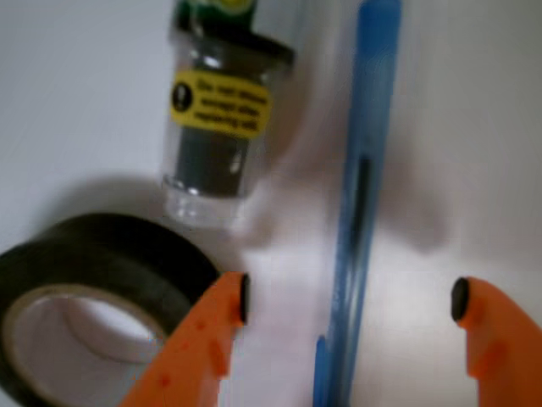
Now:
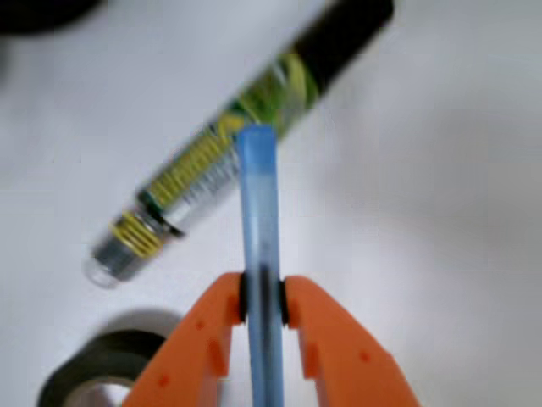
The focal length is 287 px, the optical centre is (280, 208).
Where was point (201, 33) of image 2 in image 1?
out of view
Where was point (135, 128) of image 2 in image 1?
out of view
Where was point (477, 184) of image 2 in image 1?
out of view
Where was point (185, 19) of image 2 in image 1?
out of view
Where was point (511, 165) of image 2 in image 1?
out of view
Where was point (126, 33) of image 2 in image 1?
out of view
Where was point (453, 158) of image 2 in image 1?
out of view
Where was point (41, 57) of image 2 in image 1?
out of view
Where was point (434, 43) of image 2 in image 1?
out of view
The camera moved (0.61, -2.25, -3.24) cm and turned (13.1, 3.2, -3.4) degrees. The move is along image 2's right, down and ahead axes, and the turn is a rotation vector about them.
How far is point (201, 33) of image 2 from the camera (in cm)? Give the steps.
Match in image 1: out of view, so can't triangulate
Depth by eye ≈ 16.8 cm
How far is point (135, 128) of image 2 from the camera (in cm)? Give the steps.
Match in image 1: out of view, so can't triangulate
Depth by eye ≈ 17.3 cm
